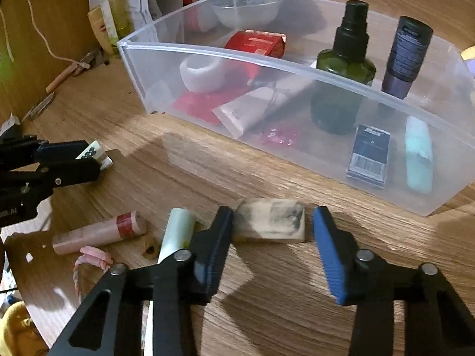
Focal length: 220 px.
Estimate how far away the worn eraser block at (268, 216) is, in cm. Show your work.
True size ≈ 2.3 cm
Opposite edges: (268, 199), (268, 241)
Apparent size = 241 - 199 = 42 px
Depth = focal length · true size / apparent size = 220 · 2.3 / 42 = 12.0 cm
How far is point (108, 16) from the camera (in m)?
0.23
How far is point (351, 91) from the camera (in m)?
0.09
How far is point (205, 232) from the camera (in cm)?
9.3
